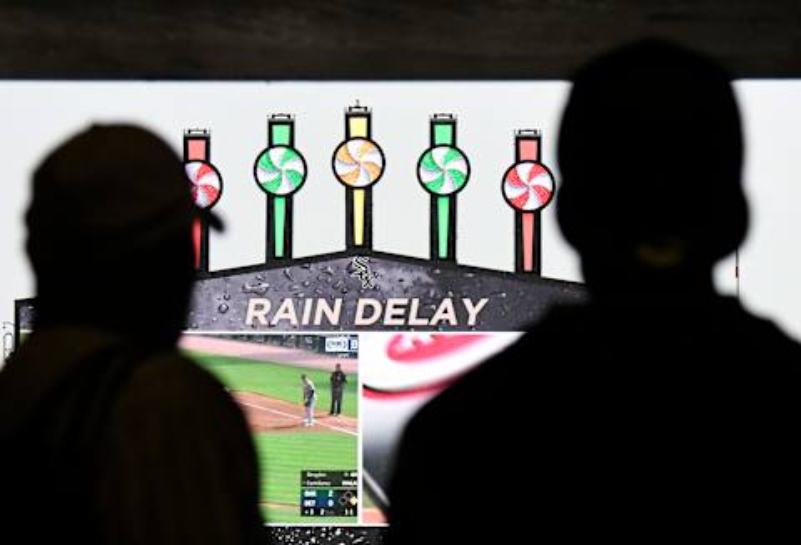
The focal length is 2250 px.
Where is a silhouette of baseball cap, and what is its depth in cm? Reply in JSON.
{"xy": [109, 197], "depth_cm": 269.6}
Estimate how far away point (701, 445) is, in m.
2.591
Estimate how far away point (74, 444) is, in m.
2.644
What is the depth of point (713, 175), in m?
2.606
